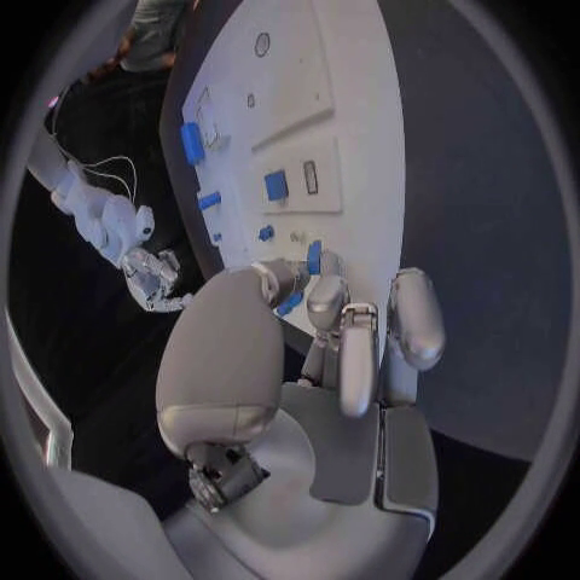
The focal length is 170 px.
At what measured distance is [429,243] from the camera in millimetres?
99

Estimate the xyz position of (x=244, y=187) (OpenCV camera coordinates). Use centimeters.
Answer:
(-6.5, -11.4, 20.8)

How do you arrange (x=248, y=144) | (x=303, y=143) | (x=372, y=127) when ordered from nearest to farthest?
1. (x=372, y=127)
2. (x=303, y=143)
3. (x=248, y=144)

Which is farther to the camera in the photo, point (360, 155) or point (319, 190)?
point (319, 190)

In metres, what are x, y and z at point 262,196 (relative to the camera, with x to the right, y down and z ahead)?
(-0.036, -0.094, 0.191)

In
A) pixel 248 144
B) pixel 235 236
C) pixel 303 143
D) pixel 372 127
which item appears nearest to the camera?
pixel 372 127

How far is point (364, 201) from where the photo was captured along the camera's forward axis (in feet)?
0.395

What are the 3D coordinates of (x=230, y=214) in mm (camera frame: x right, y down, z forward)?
(-107, -107, 267)

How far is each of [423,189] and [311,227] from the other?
0.368 feet

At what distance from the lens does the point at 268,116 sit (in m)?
0.128

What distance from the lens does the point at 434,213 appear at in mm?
87

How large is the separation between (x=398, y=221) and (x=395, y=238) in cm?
1.2

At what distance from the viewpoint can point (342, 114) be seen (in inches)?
3.76

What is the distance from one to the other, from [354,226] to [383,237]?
0.027 metres

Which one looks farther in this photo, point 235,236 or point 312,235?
point 235,236

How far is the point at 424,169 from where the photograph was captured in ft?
0.259

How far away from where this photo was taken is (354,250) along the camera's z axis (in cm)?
15.0

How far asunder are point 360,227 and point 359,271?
37 mm

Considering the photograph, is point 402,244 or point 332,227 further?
point 332,227

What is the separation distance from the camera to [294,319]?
294 mm

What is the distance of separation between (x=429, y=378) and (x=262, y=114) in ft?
1.023

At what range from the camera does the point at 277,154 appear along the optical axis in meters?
0.149

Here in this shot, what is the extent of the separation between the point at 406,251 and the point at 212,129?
0.260 meters
